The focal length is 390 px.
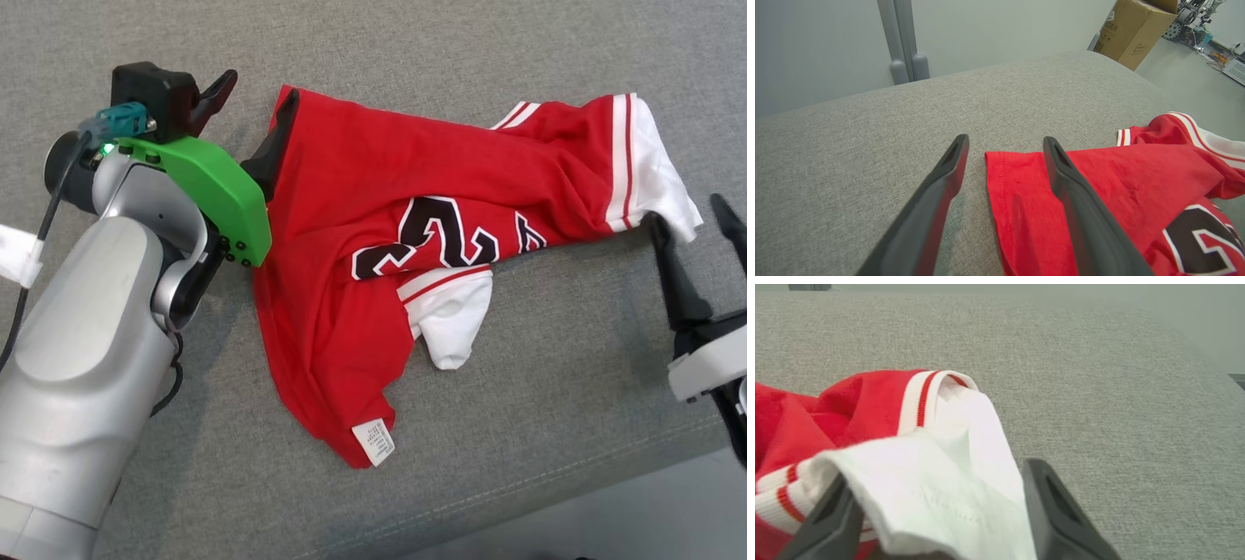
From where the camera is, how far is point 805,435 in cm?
13.1

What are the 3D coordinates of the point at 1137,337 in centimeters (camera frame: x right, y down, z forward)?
(11.2, -6.9, 34.9)

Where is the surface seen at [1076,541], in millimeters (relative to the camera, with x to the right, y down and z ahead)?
(15, 25, 82)

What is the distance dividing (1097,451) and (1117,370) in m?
0.09

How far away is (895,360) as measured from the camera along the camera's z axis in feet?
0.85

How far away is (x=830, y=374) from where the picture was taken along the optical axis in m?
0.23

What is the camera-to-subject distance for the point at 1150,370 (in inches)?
12.10

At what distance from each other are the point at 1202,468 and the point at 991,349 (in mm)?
152

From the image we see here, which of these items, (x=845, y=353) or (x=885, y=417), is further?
(x=845, y=353)

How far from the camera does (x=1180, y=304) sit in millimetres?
761

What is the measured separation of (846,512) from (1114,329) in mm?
316

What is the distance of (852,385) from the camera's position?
6.65 inches

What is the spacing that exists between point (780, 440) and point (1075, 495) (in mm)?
138

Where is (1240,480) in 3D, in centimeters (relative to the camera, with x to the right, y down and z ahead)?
(13.0, 3.2, 23.4)

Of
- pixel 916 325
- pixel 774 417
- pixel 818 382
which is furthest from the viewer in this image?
pixel 916 325

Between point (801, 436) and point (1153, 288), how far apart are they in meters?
0.72

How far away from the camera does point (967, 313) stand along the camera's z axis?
0.34 metres

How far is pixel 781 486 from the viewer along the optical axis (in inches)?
4.32

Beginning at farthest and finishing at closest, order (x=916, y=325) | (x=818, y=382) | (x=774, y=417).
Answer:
(x=916, y=325), (x=818, y=382), (x=774, y=417)

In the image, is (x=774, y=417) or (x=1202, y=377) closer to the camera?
(x=774, y=417)

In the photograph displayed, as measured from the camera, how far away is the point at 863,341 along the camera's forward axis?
27.3cm

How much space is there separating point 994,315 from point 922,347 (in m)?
0.09
